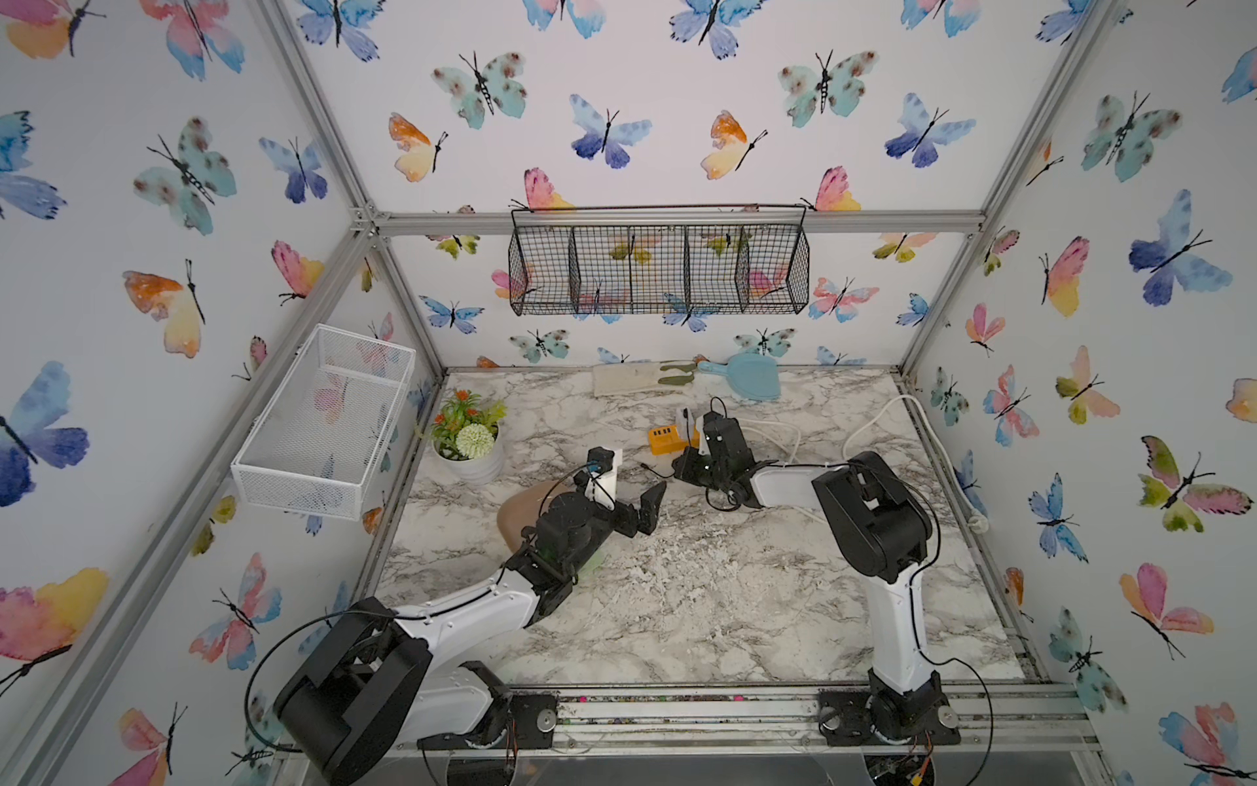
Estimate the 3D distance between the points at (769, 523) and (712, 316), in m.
0.50
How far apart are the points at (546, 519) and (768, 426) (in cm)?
66.4
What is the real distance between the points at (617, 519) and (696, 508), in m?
0.29
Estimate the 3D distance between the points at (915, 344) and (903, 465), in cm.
32.8
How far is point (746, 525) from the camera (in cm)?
96.6
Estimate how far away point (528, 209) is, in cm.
95.3
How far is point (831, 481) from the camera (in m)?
0.59
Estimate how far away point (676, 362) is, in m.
1.23
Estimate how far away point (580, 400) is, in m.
1.17
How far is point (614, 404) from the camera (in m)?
1.17
